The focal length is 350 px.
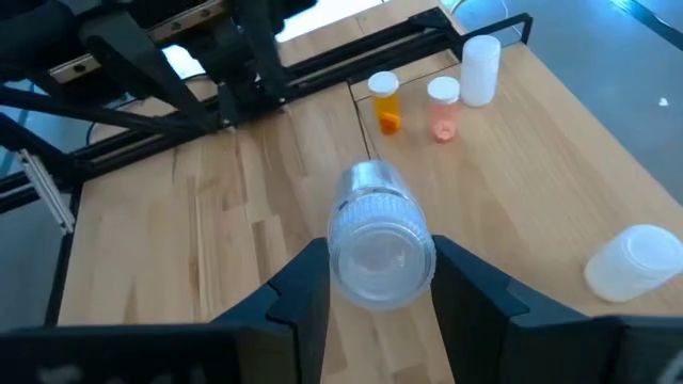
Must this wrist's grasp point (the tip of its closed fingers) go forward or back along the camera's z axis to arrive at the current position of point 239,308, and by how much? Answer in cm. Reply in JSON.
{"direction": "back", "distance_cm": 4.6}

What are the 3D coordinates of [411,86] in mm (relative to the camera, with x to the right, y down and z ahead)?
(69, -116, 379)

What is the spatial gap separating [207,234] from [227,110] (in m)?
0.23

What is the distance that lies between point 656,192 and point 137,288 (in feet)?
2.01

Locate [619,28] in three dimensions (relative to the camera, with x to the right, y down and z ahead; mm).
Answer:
(1322, -802, 1670)

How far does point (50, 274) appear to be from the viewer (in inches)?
22.08

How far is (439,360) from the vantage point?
0.37 m

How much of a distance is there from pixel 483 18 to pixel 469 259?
7.202 ft

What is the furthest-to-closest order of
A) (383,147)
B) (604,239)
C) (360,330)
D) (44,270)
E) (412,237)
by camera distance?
1. (44,270)
2. (360,330)
3. (383,147)
4. (604,239)
5. (412,237)

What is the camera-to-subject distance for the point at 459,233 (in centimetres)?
28.7

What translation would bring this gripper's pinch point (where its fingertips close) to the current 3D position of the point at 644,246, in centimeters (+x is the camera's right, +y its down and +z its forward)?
(15.9, 1.3, 8.7)

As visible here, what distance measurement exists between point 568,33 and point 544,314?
214.4 cm

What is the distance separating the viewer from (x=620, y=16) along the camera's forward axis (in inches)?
67.18

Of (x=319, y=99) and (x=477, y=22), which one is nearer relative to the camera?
(x=319, y=99)

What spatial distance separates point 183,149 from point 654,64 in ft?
6.41

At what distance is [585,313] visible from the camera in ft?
0.78

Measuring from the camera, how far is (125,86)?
8.25 inches

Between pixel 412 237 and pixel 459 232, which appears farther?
pixel 459 232

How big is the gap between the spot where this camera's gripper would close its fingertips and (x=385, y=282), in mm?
13

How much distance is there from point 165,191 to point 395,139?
0.43 metres

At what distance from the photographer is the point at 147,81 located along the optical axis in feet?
0.67

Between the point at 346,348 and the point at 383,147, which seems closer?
the point at 383,147

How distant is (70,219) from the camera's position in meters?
0.59

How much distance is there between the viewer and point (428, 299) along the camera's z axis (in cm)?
40.6

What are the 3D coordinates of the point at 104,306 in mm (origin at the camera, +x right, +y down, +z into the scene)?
(-355, 166, 495)

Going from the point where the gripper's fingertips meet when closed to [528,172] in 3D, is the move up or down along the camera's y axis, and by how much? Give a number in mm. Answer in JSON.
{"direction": "up", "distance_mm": 36}

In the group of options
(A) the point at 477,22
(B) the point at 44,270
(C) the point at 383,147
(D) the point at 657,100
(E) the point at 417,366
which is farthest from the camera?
(A) the point at 477,22
